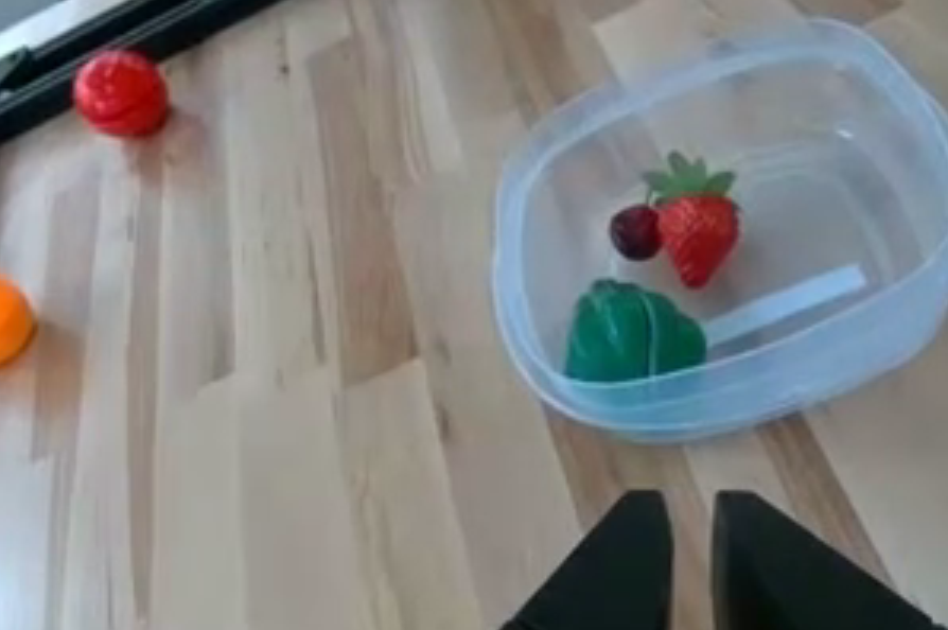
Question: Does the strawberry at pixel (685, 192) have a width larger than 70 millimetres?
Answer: no

